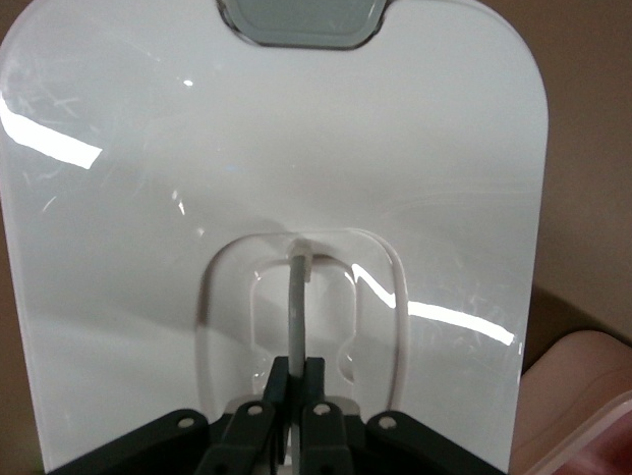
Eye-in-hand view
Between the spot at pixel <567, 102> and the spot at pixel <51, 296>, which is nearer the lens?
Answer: the spot at pixel <51, 296>
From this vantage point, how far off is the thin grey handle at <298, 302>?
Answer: about 16.8 centimeters
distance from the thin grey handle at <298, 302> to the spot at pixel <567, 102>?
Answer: about 39.5 centimeters
